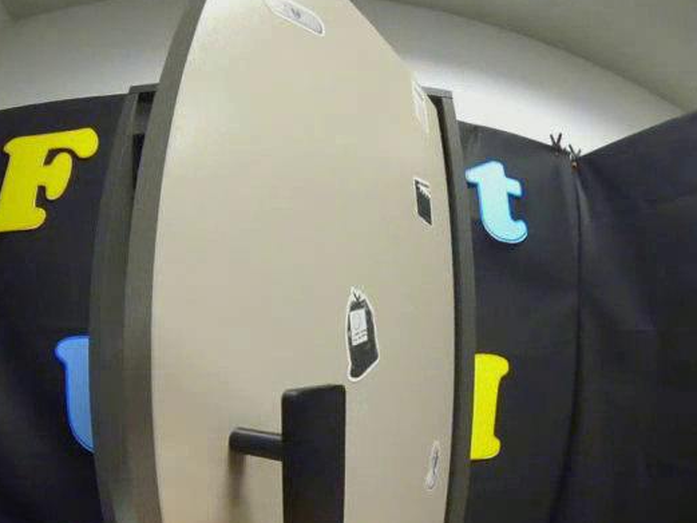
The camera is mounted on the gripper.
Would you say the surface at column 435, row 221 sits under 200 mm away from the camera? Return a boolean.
false
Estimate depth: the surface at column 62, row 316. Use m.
about 0.810 m
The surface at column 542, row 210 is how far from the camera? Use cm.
about 133.9 cm
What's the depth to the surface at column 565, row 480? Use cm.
about 111.3 cm
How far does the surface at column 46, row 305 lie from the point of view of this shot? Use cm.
about 80.7 cm
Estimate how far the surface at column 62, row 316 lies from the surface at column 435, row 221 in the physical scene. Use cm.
about 84.2 cm
